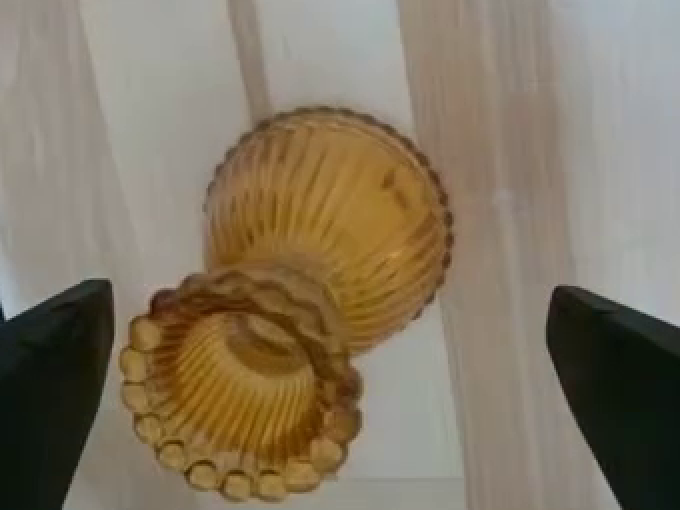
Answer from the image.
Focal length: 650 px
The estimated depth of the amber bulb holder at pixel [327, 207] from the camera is 14 cm.
